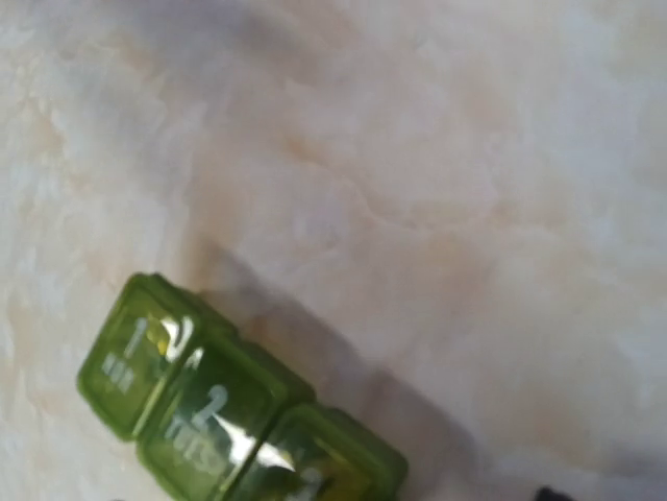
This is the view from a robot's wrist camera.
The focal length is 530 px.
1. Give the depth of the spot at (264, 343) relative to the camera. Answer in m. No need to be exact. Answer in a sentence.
Measured from the camera, the spot at (264, 343) is 0.15 m away.
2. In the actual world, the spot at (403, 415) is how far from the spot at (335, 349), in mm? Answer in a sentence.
The distance of the spot at (403, 415) from the spot at (335, 349) is about 25 mm.
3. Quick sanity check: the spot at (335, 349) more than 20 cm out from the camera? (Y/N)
N.
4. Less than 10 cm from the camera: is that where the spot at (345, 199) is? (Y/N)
N.
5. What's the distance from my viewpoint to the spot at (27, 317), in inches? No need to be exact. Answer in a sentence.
In camera coordinates, the spot at (27, 317) has a depth of 7 in.
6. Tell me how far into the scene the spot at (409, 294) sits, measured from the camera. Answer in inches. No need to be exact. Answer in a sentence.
The estimated depth of the spot at (409, 294) from the camera is 5 in.
